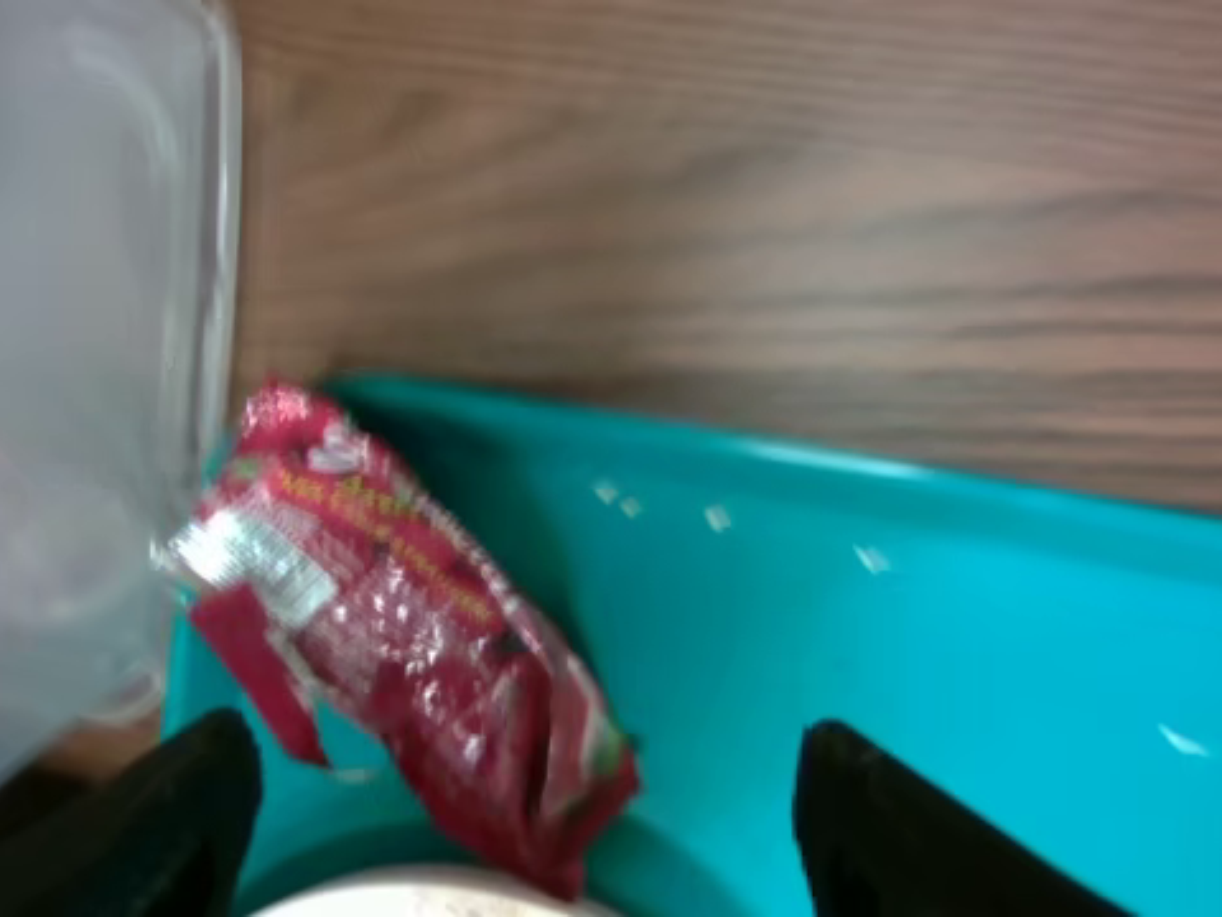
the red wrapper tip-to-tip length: 0.12 m
